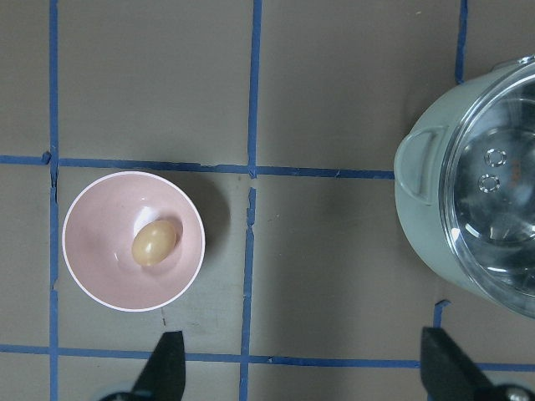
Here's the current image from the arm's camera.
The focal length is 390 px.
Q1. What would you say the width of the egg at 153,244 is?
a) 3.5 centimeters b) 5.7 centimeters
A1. b

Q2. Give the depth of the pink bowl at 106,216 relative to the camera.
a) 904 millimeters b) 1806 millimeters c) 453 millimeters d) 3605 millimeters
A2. c

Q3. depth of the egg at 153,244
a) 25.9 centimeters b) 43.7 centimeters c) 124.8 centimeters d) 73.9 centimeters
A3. b

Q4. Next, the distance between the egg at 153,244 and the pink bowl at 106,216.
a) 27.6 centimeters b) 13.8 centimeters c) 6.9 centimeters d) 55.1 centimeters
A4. c

